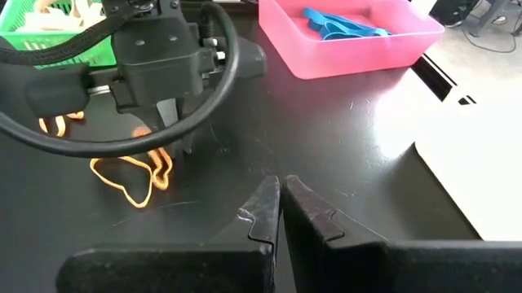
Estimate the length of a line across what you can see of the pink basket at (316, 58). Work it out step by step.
Actual size: about 26.1 cm
Edge pixels: (269, 39), (438, 39)
Size in the image = 438 - 269 = 169 px
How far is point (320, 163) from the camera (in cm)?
29.7
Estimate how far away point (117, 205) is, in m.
0.235
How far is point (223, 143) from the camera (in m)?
0.295
